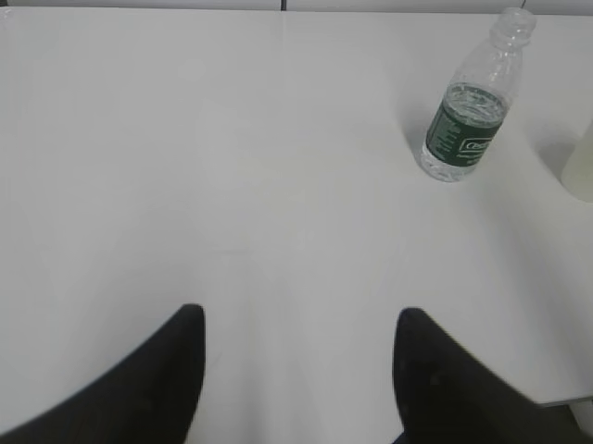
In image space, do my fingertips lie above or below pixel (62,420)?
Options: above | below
above
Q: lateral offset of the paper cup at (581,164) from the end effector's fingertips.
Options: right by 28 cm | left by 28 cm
right by 28 cm
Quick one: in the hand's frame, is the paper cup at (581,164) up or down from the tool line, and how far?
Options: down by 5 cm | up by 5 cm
down by 5 cm
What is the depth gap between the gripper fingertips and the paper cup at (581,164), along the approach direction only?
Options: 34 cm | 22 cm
34 cm
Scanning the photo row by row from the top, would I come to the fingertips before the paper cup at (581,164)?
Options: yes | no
no
